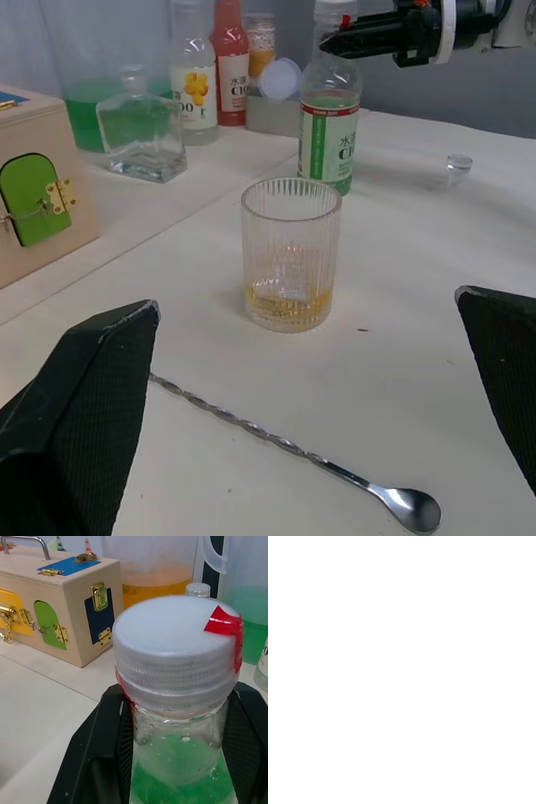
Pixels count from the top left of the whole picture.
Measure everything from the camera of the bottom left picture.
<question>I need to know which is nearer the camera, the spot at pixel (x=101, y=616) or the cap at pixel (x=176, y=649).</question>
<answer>the cap at pixel (x=176, y=649)</answer>
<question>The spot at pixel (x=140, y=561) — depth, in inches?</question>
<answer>14.2 inches or so.</answer>
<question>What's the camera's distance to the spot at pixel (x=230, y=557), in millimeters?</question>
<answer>Its depth is about 294 millimeters.</answer>
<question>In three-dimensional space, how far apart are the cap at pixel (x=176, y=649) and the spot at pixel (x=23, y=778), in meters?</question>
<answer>They're about 0.243 meters apart.</answer>
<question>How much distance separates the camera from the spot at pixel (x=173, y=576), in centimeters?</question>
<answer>Depth: 38.1 centimeters.</answer>
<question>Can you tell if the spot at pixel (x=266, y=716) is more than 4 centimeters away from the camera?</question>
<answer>Yes</answer>
